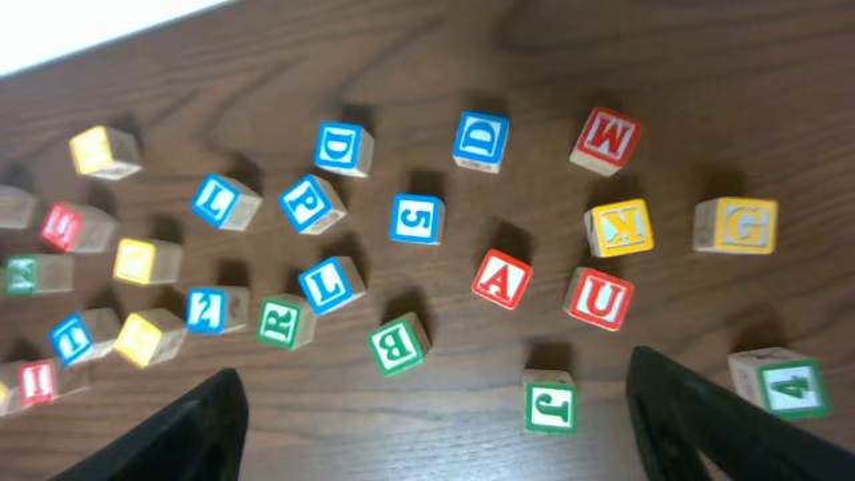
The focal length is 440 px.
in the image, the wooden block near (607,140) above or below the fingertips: Above.
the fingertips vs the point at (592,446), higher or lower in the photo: Higher.
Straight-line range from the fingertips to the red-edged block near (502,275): 18 cm.
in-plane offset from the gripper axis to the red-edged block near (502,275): 5 cm to the right / 6 cm down.
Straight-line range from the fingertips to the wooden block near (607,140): 22 cm.
